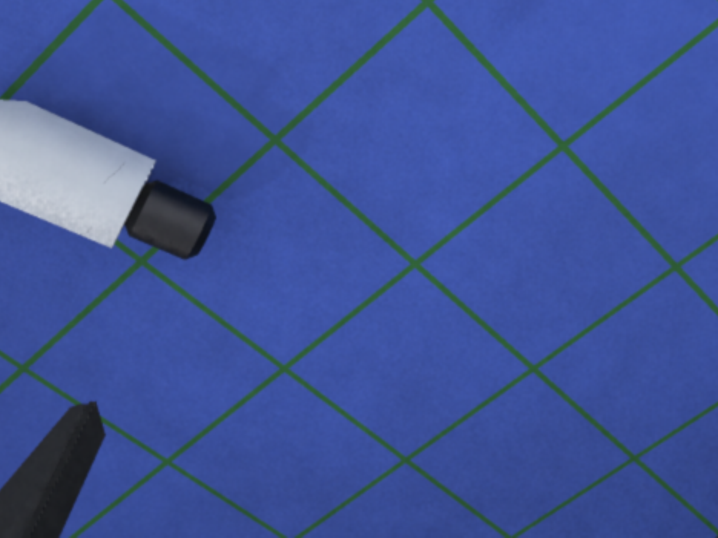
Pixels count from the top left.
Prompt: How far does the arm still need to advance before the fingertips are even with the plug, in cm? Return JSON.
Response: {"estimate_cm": 3}

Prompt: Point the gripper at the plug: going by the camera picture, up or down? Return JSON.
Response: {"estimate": "up"}

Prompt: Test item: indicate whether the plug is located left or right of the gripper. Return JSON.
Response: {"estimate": "left"}

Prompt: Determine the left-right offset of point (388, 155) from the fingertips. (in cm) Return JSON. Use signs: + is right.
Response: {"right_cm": -1}

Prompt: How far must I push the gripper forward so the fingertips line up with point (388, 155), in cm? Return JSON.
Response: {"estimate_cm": 5}

